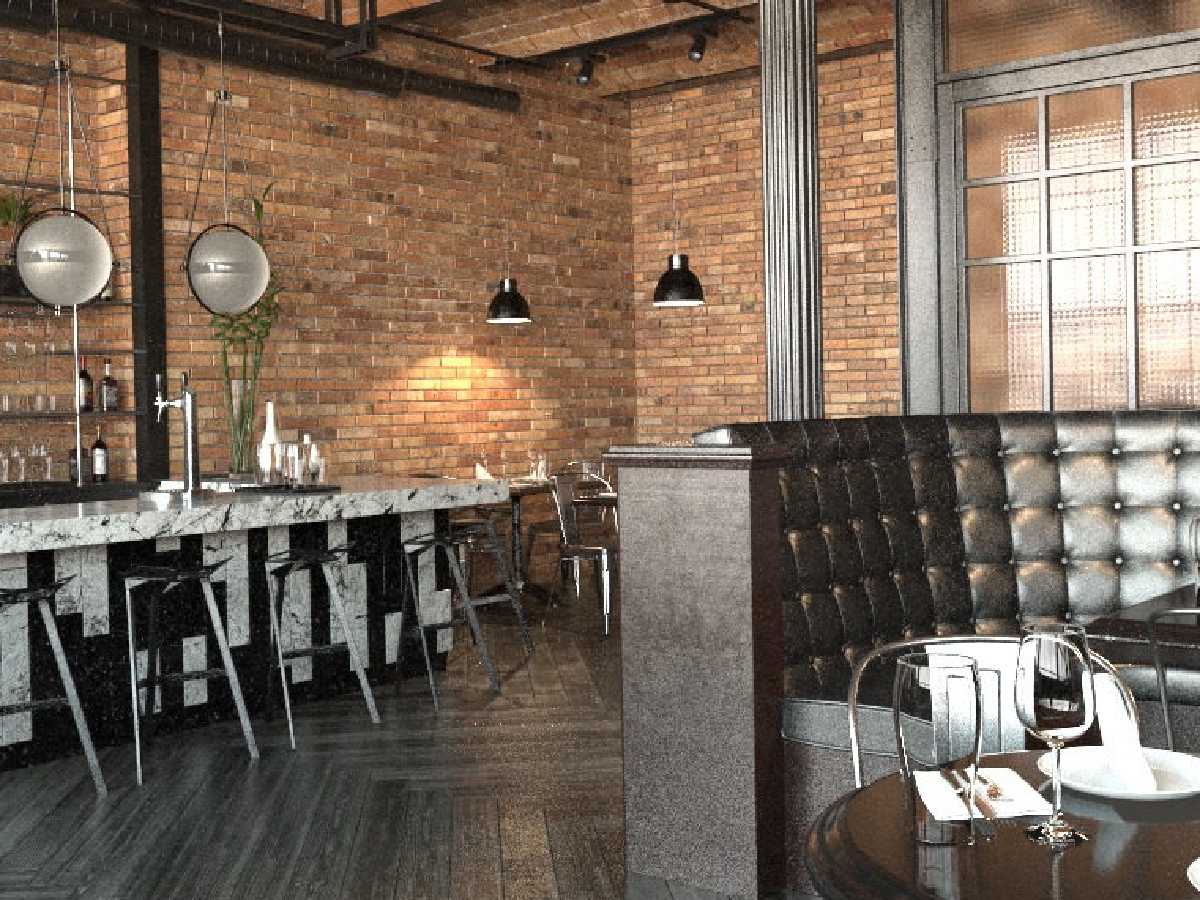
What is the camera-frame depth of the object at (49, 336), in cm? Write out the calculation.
Edge pixels: (46, 308), (47, 359)
Real size across the view ≈ 25.6 cm
Apparent size = √((47 − 46)² + (359 − 308)²) = 51 px
Focal length ≈ 1400 px
Distance from the camera = focal length × real size / apparent size = 1400 × 25.6 / 51 = 702.7 cm
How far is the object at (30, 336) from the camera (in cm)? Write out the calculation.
Edge pixels: (32, 308), (28, 358)
Real size across the view ≈ 25.0 cm
Apparent size = √((32 − 28)² + (358 − 308)²) = 50 px
Distance from the camera = focal length × real size / apparent size = 1400 × 25.0 / 50 = 700.0 cm
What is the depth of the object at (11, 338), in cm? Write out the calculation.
Edge pixels: (8, 313), (12, 358)
Real size across the view ≈ 22.6 cm
Apparent size = √((12 − 8)² + (358 − 313)²) = 45 px
Distance from the camera = focal length × real size / apparent size = 1400 × 22.6 / 45 = 703.1 cm
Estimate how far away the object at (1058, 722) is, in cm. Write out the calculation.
Edge pixels: (1054, 625), (1054, 847)
Real size across the view ≈ 26.1 cm
Apparent size = 847 − 625 = 222 px
Distance from the camera = focal length × real size / apparent size = 1400 × 26.1 / 222 = 164.6 cm
